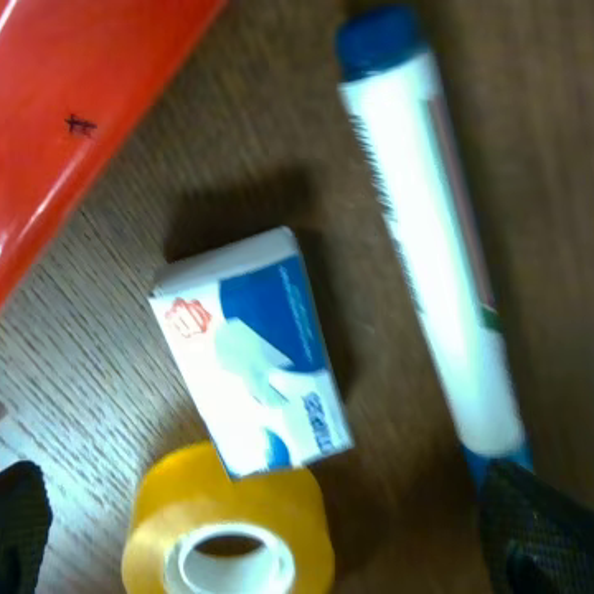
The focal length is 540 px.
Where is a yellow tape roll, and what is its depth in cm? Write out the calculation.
Pixel: (197, 509)
Edges: (132, 518), (324, 518)
Size in the image = 324 - 132 = 192 px
Physical size ≈ 4.8 cm
Depth = focal length · physical size / size in the image = 540 · 4.8 / 192 = 13.5 cm
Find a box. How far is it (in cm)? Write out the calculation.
Pixel: (230, 299)
Edges: (186, 382), (320, 336)
Size in the image = √((320 - 186)² + (382 - 336)²) = 142 px
Physical size ≈ 3.0 cm
Depth = focal length · physical size / size in the image = 540 · 3.0 / 142 = 11.4 cm
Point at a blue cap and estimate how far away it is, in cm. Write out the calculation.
Pixel: (377, 40)
Edges: (337, 54), (416, 28)
Size in the image = √((416 - 337)² + (54 - 28)²) = 83 px
Physical size ≈ 1.3 cm
Depth = focal length · physical size / size in the image = 540 · 1.3 / 83 = 8.5 cm
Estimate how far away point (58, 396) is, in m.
0.132
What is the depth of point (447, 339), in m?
0.116
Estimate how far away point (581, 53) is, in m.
0.105
